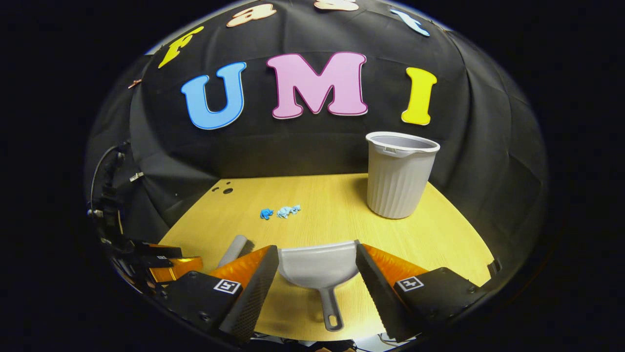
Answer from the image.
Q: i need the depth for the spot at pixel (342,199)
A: 56.8 cm.
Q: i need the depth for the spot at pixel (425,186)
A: 38.2 cm.
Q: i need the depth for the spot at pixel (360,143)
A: 61.2 cm.
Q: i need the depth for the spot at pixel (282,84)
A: 43.4 cm.
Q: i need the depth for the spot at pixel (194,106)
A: 44.1 cm.
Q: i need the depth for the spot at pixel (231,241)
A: 39.6 cm.
